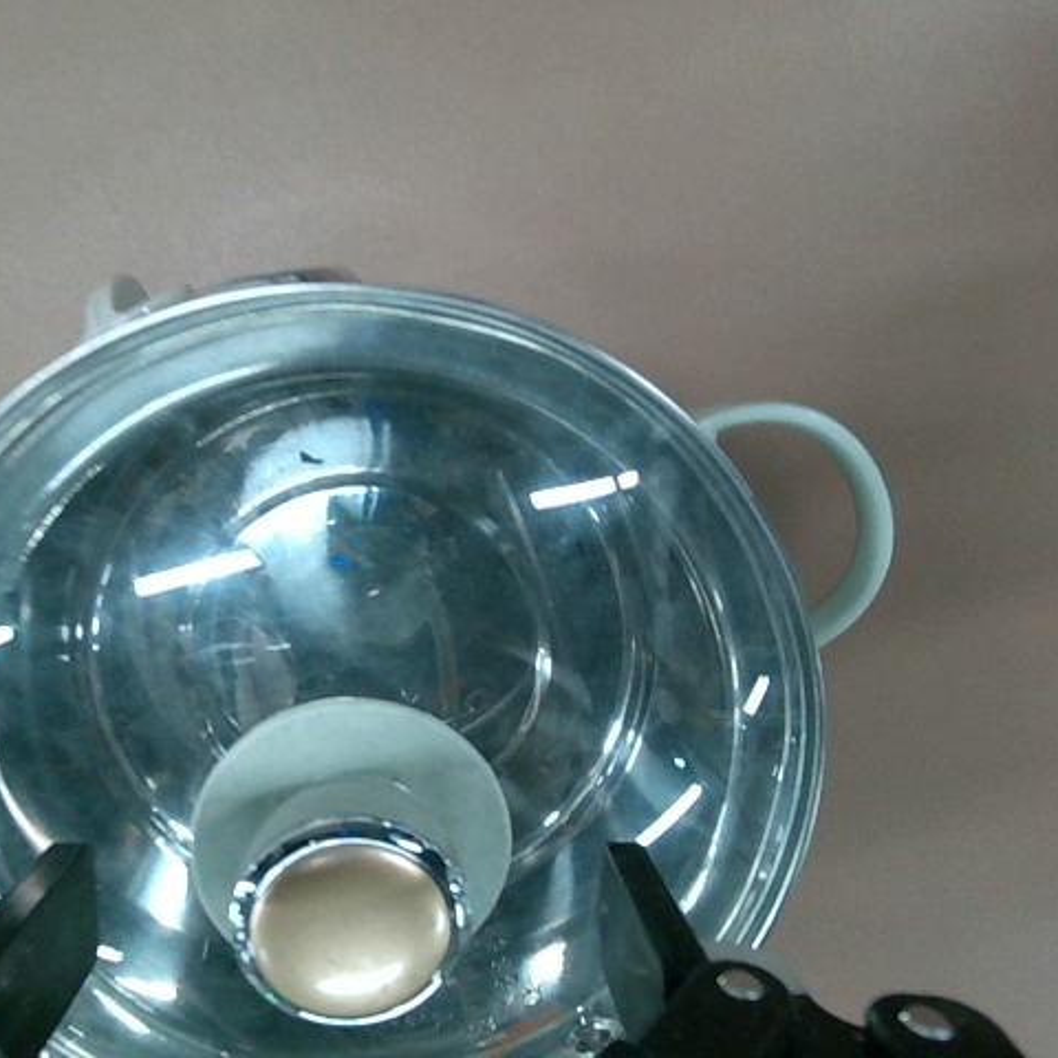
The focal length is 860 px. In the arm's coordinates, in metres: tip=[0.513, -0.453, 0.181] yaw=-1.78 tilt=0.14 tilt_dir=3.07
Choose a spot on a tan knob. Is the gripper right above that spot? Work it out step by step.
Tan knob: at (347, 935)
Spot straight below the gripper: (350, 861)
Error right in the picture ≈ -0.001 m
Error up in the picture ≈ -0.010 m
Picture right, in the arm's axes = (cos(yaw), sin(yaw)) = (cos(-1.78), sin(-1.78)) = (-0.208, -0.978)
Picture up, in the arm's axes = (-sin(yaw), cos(yaw)) = (0.978, -0.208)
Move = error right × picture right + error up × picture up = -0.001 × (-0.208, -0.978) + (-0.010) × (0.978, -0.208) = (-0.010, 0.003) m
Target = tip + move = (0.513, -0.453) + (-0.010, 0.003) = (0.503, -0.450) m
Length of the move = √((-0.010)² + 0.003²) = 0.010 m
Lined up (within 0.02 m)? 0.010 < 0.02, so yes
